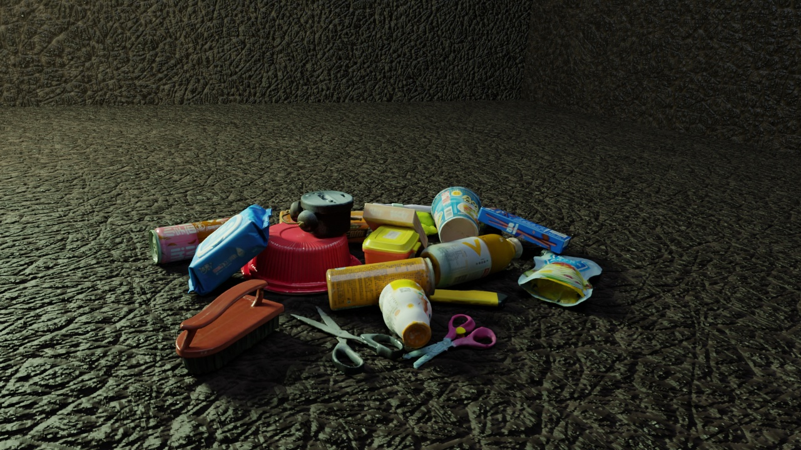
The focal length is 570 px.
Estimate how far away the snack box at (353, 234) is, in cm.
101.0
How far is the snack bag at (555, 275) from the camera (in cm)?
92.0
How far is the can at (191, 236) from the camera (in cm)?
94.3
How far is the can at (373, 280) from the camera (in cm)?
80.0
